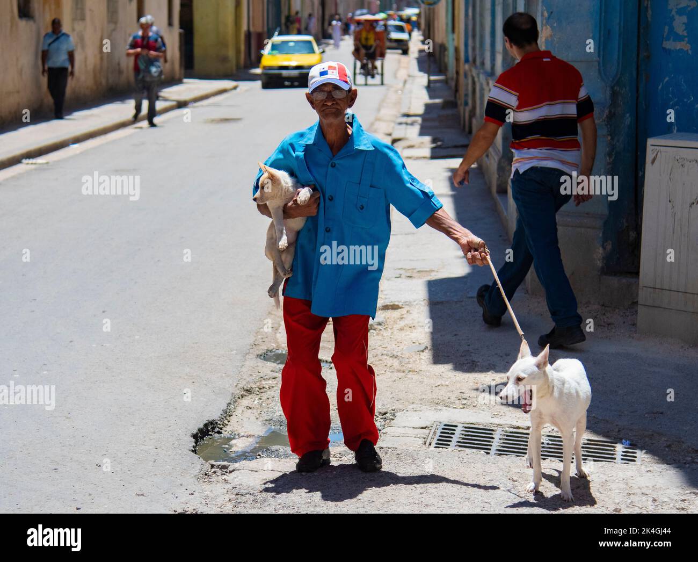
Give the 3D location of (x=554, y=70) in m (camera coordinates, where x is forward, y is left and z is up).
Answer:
(6.14, -1.27, 1.30)

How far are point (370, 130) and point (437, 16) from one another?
2426cm

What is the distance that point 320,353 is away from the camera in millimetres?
6453

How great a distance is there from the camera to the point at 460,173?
590cm

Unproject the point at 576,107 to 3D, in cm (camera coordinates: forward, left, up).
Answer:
(620, -142, 108)

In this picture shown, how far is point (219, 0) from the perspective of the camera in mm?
36625

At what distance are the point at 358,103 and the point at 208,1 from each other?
48.6 feet

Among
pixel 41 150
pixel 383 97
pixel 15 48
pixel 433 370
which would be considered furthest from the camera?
pixel 383 97

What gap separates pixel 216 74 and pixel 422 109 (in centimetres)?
1531

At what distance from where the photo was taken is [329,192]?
435 cm

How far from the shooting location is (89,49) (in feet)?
80.6

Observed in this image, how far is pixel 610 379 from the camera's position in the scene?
5.67 meters

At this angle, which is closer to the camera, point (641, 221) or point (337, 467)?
point (337, 467)

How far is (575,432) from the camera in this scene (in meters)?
4.37

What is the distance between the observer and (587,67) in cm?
696

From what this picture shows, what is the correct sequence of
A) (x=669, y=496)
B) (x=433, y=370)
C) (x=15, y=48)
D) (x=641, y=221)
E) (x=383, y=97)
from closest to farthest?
(x=669, y=496)
(x=433, y=370)
(x=641, y=221)
(x=15, y=48)
(x=383, y=97)

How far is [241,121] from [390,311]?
14.5 m

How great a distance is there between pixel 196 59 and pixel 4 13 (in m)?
18.8

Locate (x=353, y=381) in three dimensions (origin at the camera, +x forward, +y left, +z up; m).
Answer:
(4.42, -0.02, -0.45)

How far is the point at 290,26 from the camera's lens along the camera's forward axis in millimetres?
54500

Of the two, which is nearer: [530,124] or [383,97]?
[530,124]

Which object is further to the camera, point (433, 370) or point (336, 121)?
point (433, 370)

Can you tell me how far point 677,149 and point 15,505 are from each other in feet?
14.0
